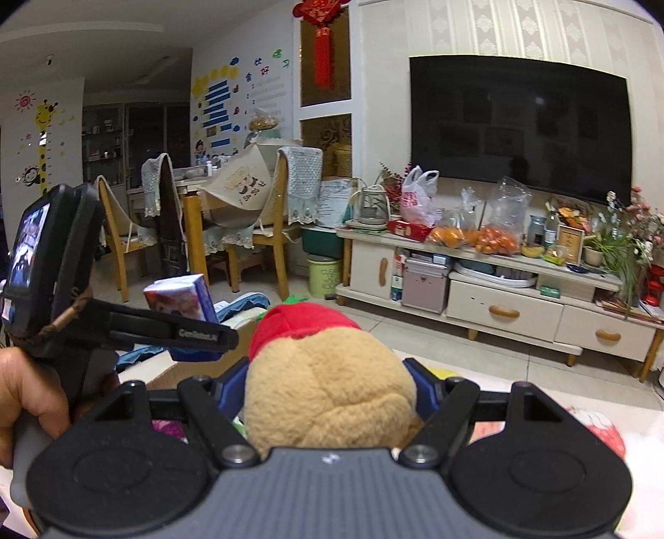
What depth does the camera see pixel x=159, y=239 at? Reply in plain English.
From where the picture was taken, pixel x=159, y=239 is about 1625 mm away.
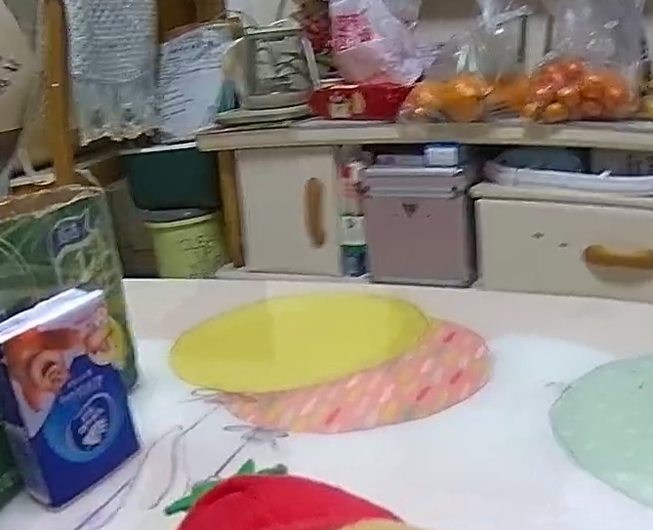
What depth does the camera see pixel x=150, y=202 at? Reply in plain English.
From where the picture was taken, pixel x=150, y=202 is about 1679 mm away.
